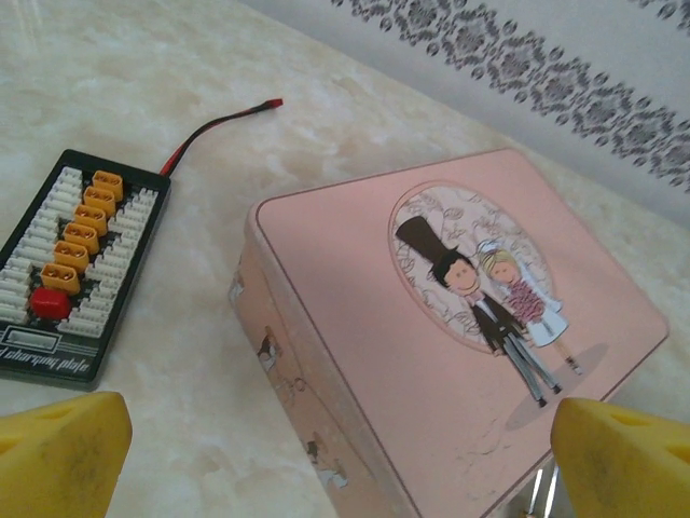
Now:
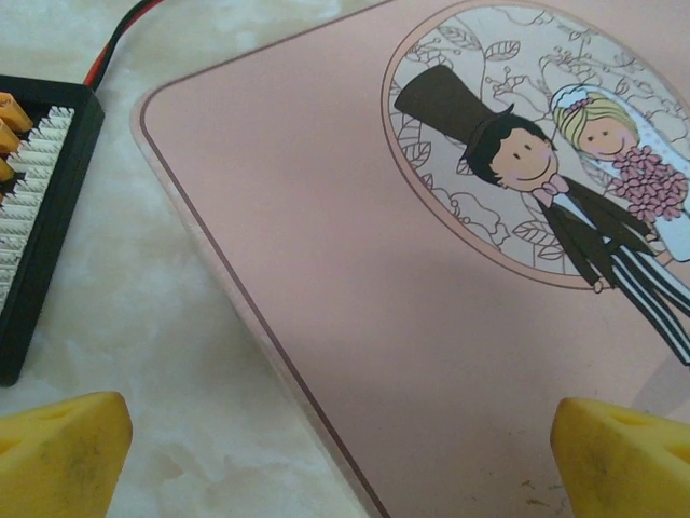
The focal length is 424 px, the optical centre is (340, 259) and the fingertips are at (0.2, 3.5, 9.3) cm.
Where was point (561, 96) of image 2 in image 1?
[482, 245]
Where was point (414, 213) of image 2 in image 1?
[403, 297]
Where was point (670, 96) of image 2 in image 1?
[538, 256]
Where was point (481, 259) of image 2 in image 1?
[437, 329]
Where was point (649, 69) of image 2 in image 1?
[529, 238]
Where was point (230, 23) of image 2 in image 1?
[262, 146]
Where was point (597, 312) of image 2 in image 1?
[495, 367]
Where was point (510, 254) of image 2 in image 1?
[452, 328]
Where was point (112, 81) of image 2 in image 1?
[177, 174]
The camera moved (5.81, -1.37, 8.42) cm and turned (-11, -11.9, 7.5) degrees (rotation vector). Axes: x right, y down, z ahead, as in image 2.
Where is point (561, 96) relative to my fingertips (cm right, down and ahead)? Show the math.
Match in image 1: (482, 245)
Lens distortion: small
Corrected for the turn = (482, 245) rotated by (11, 11.9, -7.5) degrees = (586, 129)
Disparity in y = 129 - 96 = 33 px
Pixels from centre = 129 - 259 = -130 px
Depth = (focal length * move down - pixels from centre * move ahead) / disparity = (424 * (-1.37) - (-130) * 8.42) / 33 = (-580.88 - (-1094.6)) / 33 = 513.72 / 33 = 15.6 cm
Right of the camera = (x - centre x) * depth / focal length = (561 - 340) * 15.6 / 424 = 8.1 cm
Down from the camera = (y - centre y) * depth / focal length = (96 - 259) * 15.6 / 424 = -6.0 cm
Offset = (right, down, depth) - fingertips = (8.1, -6.0, 15.6) - (0.2, 3.5, 9.3) = (7.9, -9.5, 6.3) cm
If I closed now, would that point be between the fingertips? no
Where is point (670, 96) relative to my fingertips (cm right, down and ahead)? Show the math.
Match in image 1: (538, 256)
Lens distortion: small
Corrected for the turn = (538, 256) rotated by (11, 11.9, -7.5) degrees = (658, 130)
Disparity in y = 130 - 96 = 34 px
Pixels from centre = 130 - 259 = -129 px
Depth = (focal length * move down - pixels from centre * move ahead) / disparity = (424 * (-1.37) - (-129) * 8.42) / 34 = (-580.88 - (-1086.18)) / 34 = 505.3 / 34 = 14.9 cm
Right of the camera = (x - centre x) * depth / focal length = (670 - 340) * 14.9 / 424 = 11.6 cm
Down from the camera = (y - centre y) * depth / focal length = (96 - 259) * 14.9 / 424 = -5.7 cm
Offset = (right, down, depth) - fingertips = (11.6, -5.7, 14.9) - (0.2, 3.5, 9.3) = (11.4, -9.2, 5.6) cm
If I closed now, would that point be between the fingertips? no
